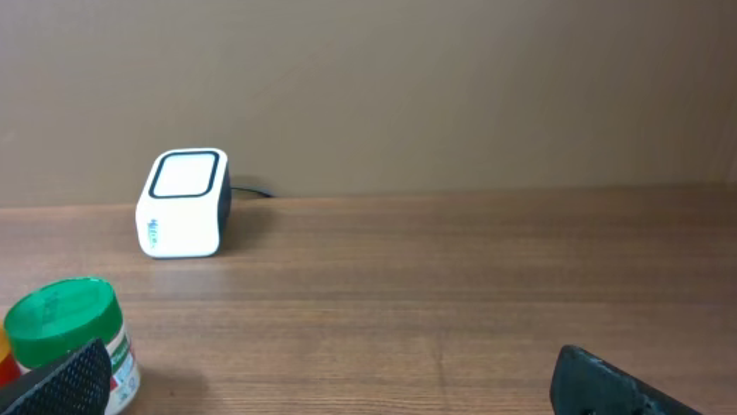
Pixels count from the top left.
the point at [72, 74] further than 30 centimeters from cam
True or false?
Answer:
true
